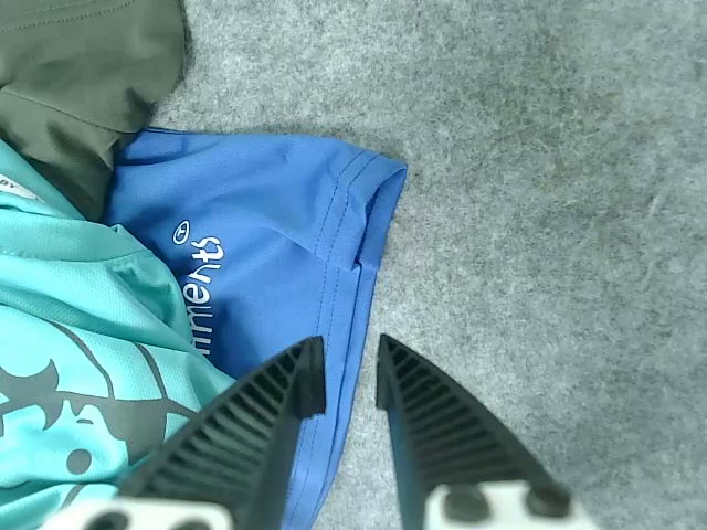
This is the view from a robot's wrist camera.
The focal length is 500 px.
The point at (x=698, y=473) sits 24.6 centimeters from the camera.
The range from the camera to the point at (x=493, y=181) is 23.8 centimeters.
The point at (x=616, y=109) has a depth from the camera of 22.8 centimeters.
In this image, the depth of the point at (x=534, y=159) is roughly 23.5 centimeters.
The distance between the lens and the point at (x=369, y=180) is 21.7 centimeters.
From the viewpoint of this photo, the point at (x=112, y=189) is 24.8 centimeters away.
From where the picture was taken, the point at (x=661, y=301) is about 23.7 centimeters away.
